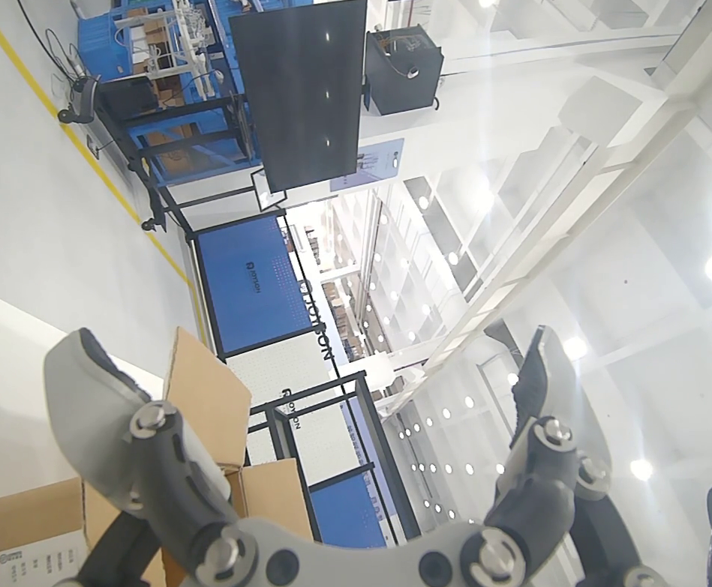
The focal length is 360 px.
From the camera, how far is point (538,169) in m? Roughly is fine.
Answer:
~4.4 m
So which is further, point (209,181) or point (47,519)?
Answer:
point (209,181)
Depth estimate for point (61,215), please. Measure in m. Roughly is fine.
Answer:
~1.7 m
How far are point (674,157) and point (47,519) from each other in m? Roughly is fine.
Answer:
~5.0 m
